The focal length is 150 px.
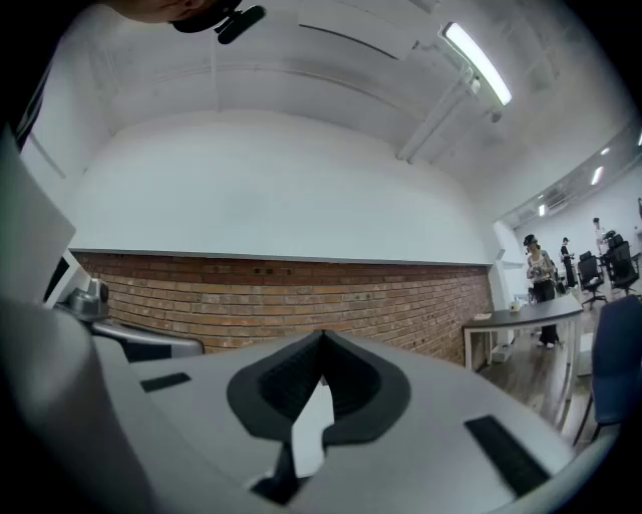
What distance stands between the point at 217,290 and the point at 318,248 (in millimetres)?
650

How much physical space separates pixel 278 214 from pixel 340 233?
408mm

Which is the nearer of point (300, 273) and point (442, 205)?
point (300, 273)

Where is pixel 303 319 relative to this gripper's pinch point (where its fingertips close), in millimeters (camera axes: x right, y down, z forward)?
(-115, 324, 752)

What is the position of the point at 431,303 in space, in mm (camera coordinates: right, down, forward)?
(993, 436, 1191)

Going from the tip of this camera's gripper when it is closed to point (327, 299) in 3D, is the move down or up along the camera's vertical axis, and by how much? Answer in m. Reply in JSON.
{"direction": "down", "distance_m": 0.223}

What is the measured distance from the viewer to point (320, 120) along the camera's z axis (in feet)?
4.745

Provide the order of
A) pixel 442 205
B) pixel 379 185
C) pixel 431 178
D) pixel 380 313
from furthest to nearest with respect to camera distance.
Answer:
pixel 431 178
pixel 442 205
pixel 379 185
pixel 380 313

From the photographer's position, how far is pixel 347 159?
1.283m

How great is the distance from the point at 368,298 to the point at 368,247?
0.360 metres

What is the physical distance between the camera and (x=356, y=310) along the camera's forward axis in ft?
3.182

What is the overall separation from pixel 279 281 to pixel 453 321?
5.674 ft

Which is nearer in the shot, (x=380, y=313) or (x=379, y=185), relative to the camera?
(x=380, y=313)

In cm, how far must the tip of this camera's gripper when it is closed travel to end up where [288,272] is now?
85.1

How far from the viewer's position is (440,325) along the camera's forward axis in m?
1.144

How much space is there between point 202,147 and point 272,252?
114.9cm

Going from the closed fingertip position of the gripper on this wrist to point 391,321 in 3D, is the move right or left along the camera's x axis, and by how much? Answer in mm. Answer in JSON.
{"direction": "right", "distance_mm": 508}

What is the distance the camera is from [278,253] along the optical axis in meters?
0.807

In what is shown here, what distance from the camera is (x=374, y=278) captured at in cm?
109.4

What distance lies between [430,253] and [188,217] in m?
1.830

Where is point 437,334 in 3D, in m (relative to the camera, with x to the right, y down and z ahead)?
(1.041, 0.718, 1.103)

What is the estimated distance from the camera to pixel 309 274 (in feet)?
3.161

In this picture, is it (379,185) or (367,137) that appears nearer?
(379,185)

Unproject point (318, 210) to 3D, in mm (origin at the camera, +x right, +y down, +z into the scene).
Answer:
(-36, -306, 981)

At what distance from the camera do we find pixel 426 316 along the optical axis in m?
1.127

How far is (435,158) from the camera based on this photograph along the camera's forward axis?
1.903 m

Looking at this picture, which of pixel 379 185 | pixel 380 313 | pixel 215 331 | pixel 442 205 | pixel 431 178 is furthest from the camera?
pixel 431 178
